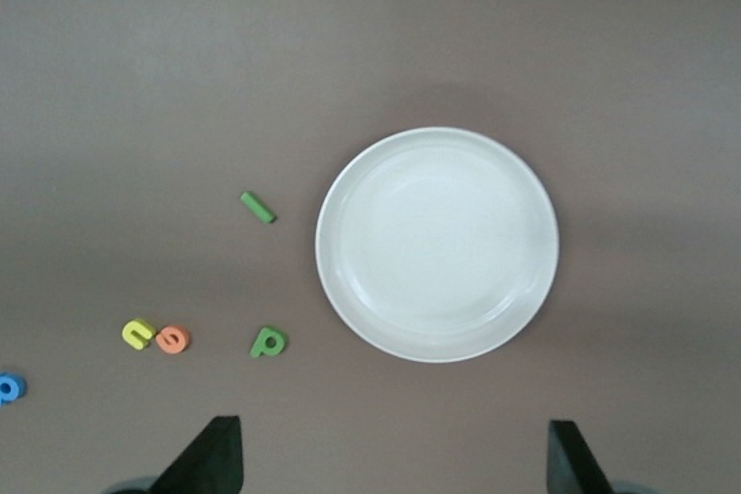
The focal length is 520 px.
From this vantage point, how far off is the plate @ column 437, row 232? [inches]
Its depth is about 17.5 inches.
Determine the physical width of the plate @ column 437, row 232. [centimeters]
Probably around 19.7 centimeters.
